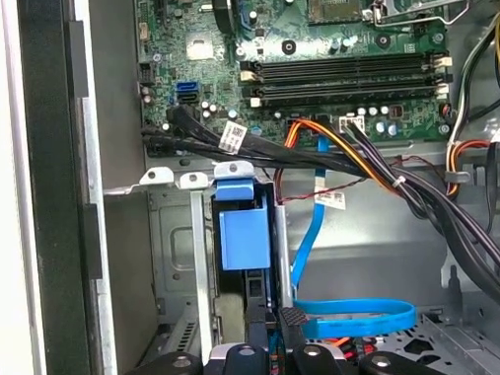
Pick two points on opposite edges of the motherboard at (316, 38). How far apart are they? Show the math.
Real span ≈ 24.4 cm
Endpoints: (138, 38), (445, 38)
Span in the image = 445 - 138 = 307 px
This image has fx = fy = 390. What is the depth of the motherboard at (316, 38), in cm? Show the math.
Distance = focal length · real span / span in the image = 390 · 24.4 / 307 = 31.0 cm
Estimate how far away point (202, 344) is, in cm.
17.8
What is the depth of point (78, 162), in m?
0.16
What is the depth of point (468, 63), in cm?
30.3
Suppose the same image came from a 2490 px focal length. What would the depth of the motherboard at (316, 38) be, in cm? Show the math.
Distance = focal length · real span / span in the image = 2490 · 24.4 / 307 = 197.9 cm
